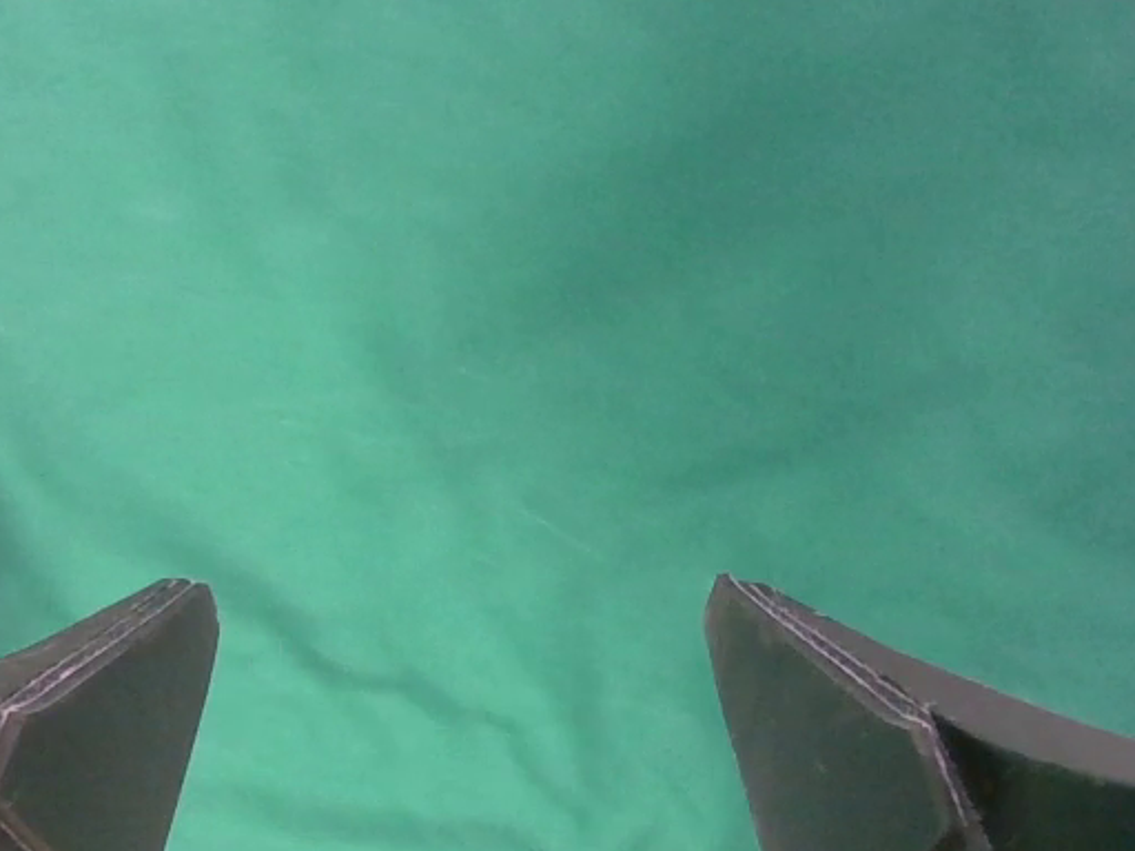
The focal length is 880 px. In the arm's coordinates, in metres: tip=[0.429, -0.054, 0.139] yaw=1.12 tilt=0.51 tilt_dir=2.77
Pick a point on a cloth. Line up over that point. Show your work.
Cloth: at (448, 302)
Going straight down, the gripper lands at: (467, 392)
Error right in the picture: about -0.005 m
Error up in the picture: about 0.027 m
Picture right, in the arm's axes = (cos(yaw), sin(yaw)) = (cos(1.12), sin(1.12)) = (0.436, 0.900)
Picture up, in the arm's axes = (-sin(yaw), cos(yaw)) = (-0.900, 0.436)
Move = error right * picture right + error up * picture up = -0.005 * (0.436, 0.900) + 0.027 * (-0.900, 0.436) = (-0.026, 0.007) m
Goal = tip + move = (0.429, -0.054) + (-0.026, 0.007) = (0.403, -0.047) m
Length of the move = sqrt((-0.026)^2 + 0.007^2) = 0.027 m
Lined up before the move (within 0.02 m)? 0.027 >= 0.02, so no
